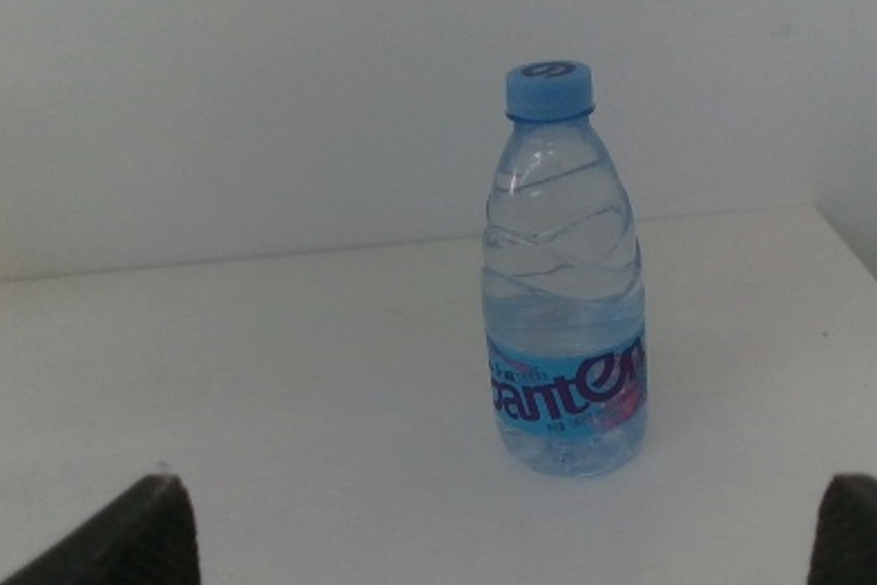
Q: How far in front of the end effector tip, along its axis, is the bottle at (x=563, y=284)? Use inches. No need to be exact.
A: 10 in
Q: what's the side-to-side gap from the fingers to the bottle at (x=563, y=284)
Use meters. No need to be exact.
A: Right: 0.03 m
